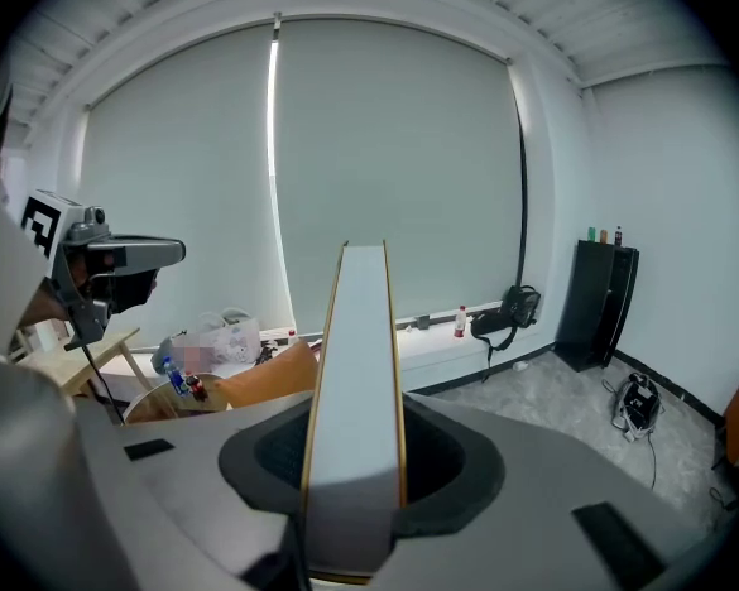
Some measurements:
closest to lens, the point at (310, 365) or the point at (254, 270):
The point at (310, 365)
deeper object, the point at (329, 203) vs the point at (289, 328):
The point at (289, 328)
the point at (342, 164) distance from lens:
85 cm
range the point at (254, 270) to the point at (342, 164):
73 cm
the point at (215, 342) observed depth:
85 cm
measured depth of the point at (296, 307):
101 cm
